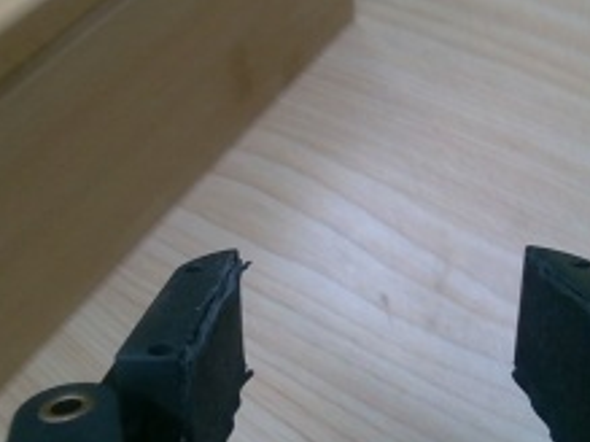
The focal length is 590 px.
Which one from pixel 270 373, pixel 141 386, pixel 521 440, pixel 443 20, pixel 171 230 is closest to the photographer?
pixel 141 386

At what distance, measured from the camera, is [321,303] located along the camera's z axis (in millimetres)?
182

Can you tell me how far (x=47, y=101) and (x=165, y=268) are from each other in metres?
0.07

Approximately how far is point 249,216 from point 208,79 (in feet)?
0.16

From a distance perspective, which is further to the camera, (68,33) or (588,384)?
(68,33)

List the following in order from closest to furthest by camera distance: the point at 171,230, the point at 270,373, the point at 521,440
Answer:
the point at 521,440, the point at 270,373, the point at 171,230

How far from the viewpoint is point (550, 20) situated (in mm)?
240

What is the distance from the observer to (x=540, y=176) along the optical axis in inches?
7.73

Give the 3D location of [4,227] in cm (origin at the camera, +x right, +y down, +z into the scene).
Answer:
(-7.6, 0.2, 15.8)

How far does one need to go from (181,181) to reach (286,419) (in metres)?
0.09

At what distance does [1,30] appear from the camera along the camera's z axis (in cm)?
13.7

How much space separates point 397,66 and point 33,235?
15.0 centimetres

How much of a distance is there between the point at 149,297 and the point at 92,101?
6.4 cm

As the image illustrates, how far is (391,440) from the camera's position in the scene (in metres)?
0.15

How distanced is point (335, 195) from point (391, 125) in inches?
1.49

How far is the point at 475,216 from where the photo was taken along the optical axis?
191 millimetres

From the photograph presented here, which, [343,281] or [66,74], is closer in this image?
[66,74]

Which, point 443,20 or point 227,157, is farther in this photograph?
point 443,20

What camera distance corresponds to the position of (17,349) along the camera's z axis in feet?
0.59

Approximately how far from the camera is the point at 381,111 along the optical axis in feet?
0.74

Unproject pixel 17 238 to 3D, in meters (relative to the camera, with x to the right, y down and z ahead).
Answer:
(-0.075, 0.005, 0.163)

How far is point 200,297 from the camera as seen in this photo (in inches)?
3.34

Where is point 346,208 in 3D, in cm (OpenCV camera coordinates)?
(1.8, -0.4, 20.1)
